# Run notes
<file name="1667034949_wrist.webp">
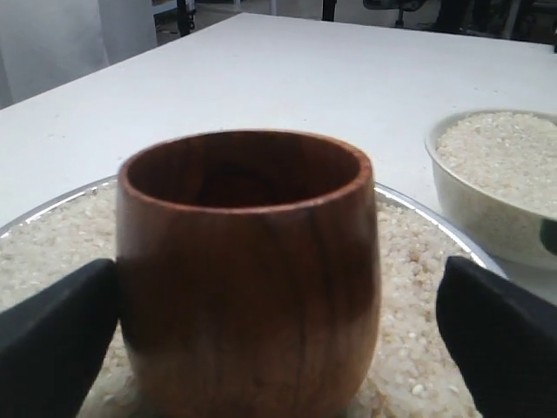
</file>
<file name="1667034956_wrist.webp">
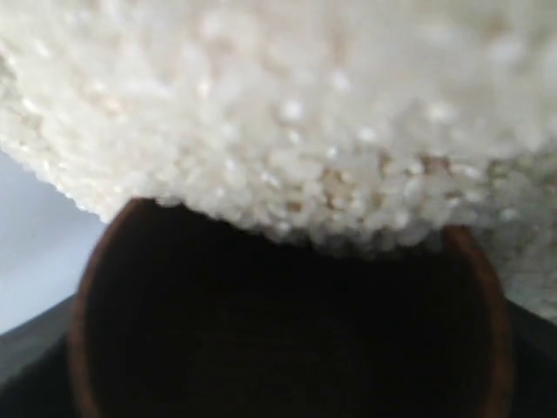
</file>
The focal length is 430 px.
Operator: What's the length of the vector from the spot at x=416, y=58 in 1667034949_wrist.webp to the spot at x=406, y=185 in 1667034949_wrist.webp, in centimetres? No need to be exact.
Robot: ~31 cm
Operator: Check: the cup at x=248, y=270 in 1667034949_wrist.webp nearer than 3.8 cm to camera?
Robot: No
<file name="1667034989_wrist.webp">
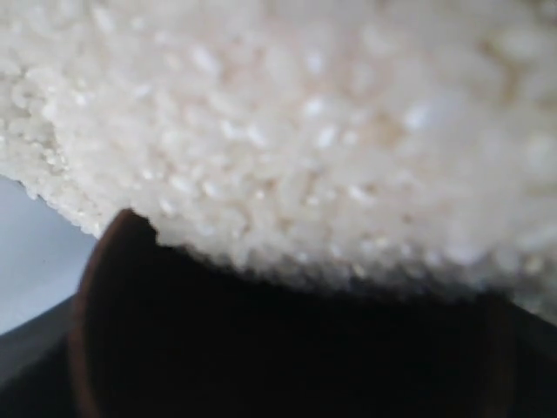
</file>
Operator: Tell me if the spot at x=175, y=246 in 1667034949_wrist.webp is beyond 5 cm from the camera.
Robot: Yes
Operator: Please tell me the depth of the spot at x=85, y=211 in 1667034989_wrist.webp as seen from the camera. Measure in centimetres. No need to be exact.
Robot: ~13 cm
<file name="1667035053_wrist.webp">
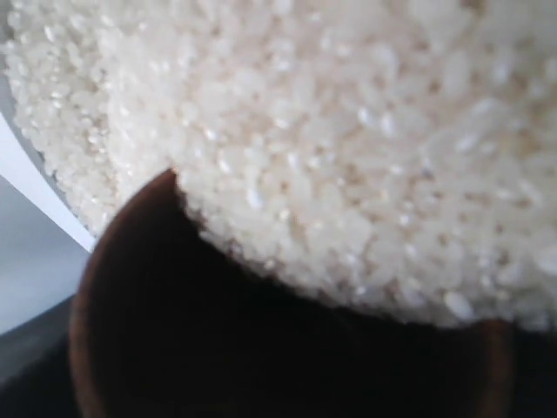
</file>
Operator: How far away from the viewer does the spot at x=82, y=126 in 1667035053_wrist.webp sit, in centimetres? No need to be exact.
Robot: ~11 cm
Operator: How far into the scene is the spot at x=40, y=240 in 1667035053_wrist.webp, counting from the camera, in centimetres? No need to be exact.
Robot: ~55 cm
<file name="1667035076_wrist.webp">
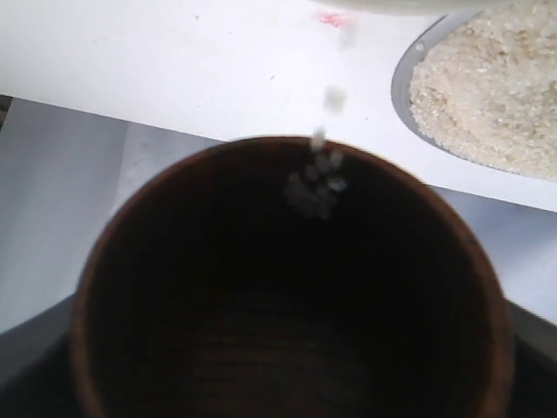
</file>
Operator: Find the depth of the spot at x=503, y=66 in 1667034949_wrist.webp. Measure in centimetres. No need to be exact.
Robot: ~53 cm
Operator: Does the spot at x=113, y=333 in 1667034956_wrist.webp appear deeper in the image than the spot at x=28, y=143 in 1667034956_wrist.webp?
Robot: No
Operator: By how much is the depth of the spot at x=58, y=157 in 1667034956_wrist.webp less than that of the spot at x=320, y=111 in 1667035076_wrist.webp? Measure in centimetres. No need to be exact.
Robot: 26 cm
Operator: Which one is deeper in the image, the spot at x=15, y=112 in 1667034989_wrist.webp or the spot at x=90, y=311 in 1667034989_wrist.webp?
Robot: The spot at x=15, y=112 in 1667034989_wrist.webp
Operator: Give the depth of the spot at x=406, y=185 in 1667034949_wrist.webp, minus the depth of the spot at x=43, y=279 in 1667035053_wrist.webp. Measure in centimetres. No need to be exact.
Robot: -24 cm
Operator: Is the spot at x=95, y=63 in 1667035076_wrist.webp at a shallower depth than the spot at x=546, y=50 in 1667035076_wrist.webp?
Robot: No
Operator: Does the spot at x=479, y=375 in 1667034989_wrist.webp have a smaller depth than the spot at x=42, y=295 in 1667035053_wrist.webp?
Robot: Yes
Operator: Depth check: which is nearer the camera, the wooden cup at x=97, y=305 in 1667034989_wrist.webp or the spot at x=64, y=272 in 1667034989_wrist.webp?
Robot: The wooden cup at x=97, y=305 in 1667034989_wrist.webp
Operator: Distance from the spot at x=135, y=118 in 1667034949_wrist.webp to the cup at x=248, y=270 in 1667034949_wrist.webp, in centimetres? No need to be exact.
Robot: ~34 cm
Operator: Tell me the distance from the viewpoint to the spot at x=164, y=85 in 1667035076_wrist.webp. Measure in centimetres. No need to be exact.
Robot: ~39 cm
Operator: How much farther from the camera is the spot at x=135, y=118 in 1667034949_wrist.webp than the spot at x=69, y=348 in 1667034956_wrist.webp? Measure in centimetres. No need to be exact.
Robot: 33 cm
